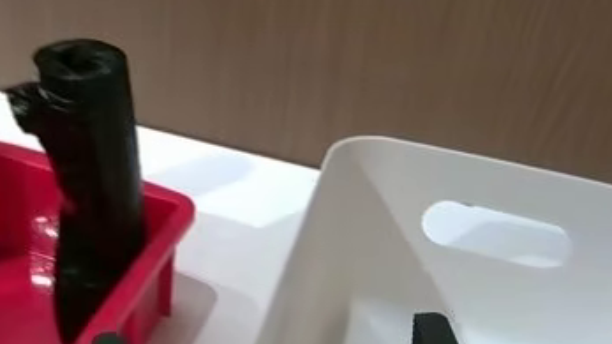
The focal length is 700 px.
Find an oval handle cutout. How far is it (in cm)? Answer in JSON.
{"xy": [496, 233], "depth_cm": 37.3}
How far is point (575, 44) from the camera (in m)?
0.468
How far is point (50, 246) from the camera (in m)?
0.428
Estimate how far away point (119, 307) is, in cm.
31.1
